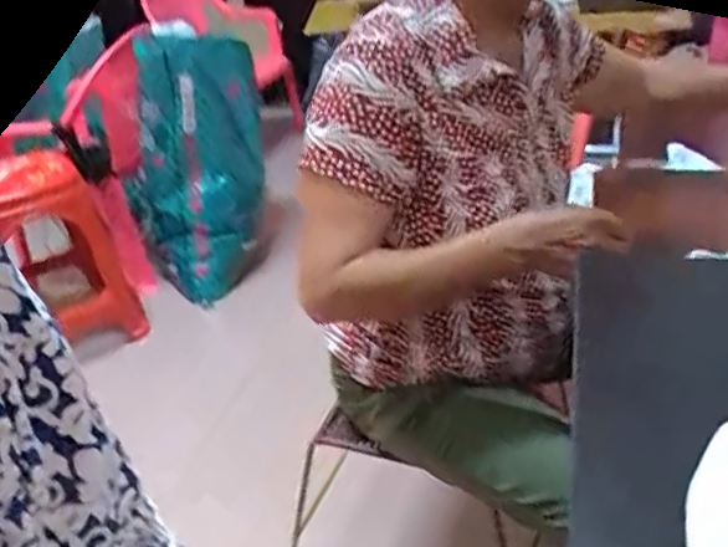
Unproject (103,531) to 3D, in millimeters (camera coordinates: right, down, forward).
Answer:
(-98, 97, 277)

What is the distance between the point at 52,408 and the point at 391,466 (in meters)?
1.538

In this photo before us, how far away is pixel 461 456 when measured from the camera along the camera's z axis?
81.8 cm

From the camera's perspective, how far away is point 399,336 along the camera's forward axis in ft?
2.706

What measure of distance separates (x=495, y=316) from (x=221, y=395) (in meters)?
1.359

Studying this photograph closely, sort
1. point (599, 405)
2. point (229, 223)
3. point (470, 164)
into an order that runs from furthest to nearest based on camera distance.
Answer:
point (229, 223) > point (599, 405) > point (470, 164)

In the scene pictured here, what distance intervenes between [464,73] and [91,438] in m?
0.536

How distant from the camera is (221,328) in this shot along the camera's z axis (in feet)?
6.685

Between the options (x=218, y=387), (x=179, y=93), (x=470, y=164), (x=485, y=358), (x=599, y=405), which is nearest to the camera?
(x=470, y=164)

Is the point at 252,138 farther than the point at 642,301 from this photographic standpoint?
Yes

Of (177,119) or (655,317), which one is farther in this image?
(177,119)

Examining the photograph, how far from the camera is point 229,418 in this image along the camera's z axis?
202.4 cm

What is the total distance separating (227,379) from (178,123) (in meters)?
0.736

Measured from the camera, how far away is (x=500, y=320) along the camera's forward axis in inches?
32.25

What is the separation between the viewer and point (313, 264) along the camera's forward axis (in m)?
0.707

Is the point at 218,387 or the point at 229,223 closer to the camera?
the point at 229,223

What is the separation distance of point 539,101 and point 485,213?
0.522 feet

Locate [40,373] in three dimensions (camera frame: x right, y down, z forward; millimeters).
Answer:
(-113, 35, 258)

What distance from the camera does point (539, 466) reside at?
79.4cm

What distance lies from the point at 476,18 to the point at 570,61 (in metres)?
0.171

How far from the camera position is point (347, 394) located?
0.883 meters

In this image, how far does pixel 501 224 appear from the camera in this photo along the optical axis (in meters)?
0.752

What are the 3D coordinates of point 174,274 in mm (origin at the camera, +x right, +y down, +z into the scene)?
(-458, 2, 1776)
